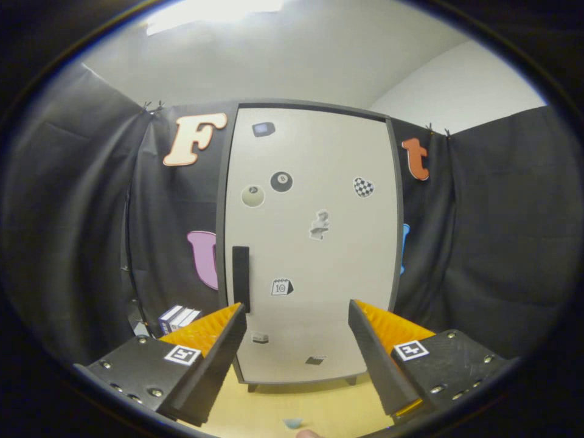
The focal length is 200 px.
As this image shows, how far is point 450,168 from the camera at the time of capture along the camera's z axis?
0.84 m

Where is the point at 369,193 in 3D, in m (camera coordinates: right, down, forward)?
(0.156, -0.061, 0.380)

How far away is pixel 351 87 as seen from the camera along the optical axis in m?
1.48

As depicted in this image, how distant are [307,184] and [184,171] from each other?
66.3 cm

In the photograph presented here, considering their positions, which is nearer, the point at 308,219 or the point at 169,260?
the point at 308,219

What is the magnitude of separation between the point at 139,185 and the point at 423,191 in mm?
1419

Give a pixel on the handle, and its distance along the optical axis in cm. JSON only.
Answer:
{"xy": [240, 276], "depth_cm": 33.6}

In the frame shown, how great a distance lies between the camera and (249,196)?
360 millimetres

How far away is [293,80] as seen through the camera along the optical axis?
4.735 ft

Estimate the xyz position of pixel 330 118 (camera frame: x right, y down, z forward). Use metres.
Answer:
(0.082, -0.258, 0.386)

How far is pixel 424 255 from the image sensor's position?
0.83 m

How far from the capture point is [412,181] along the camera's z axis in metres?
0.86

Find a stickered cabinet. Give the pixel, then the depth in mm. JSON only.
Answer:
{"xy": [312, 243], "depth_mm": 366}

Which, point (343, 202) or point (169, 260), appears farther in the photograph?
point (169, 260)

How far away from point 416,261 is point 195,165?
3.845 ft

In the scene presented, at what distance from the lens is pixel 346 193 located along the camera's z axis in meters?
0.38

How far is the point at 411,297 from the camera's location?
2.737 feet

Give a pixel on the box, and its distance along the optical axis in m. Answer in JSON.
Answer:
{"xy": [179, 318], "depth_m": 0.553}

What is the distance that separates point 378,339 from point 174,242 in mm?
867
